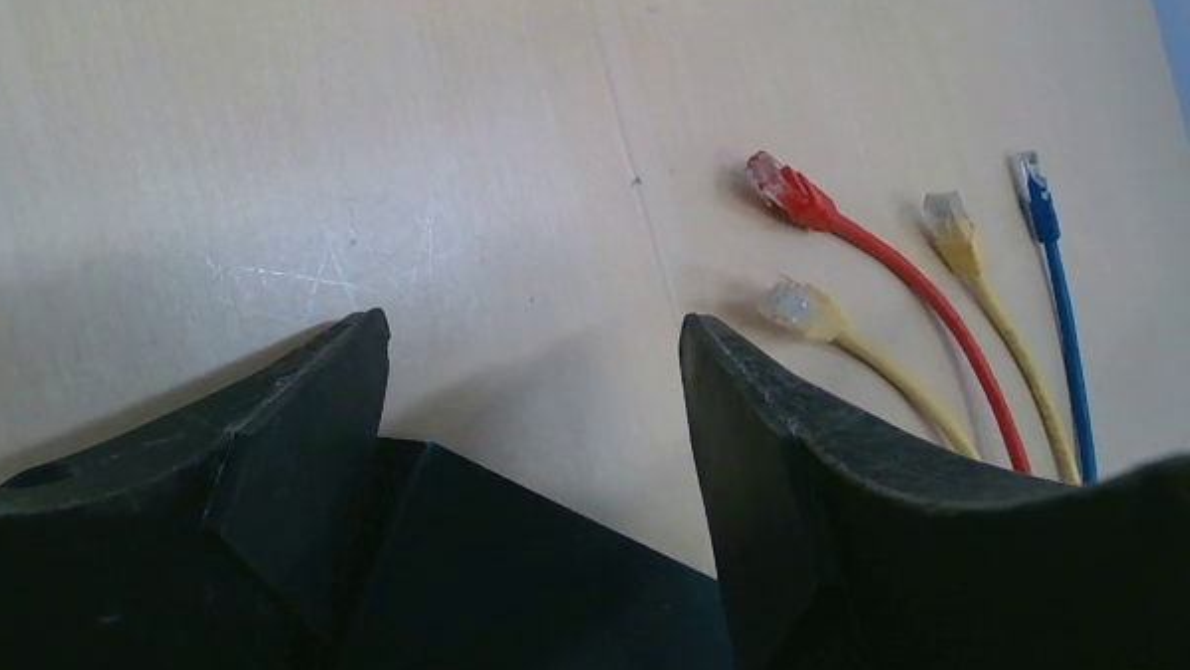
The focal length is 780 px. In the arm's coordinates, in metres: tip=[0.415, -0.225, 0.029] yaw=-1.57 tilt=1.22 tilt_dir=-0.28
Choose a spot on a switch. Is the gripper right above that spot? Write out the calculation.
Switch: pixel (517, 593)
Spot straight below the gripper: (469, 339)
Offset right in the picture ≈ -0.004 m
Offset up in the picture ≈ -0.047 m
Picture right, in the arm's axes = (cos(yaw), sin(yaw)) = (cos(-1.57), sin(-1.57)) = (0.001, -1.000)
Picture up, in the arm's axes = (-sin(yaw), cos(yaw)) = (1.000, 0.001)
Move = offset right × picture right + offset up × picture up = -0.004 × (0.001, -1.000) + (-0.047) × (1.000, 0.001) = (-0.047, 0.004) m
Target = tip + move = (0.415, -0.225) + (-0.047, 0.004) = (0.368, -0.221) m
Distance to move = √((-0.047)² + 0.004²) = 0.047 m
Lined up (within 0.02 m)? 0.047 ≥ 0.02, so no
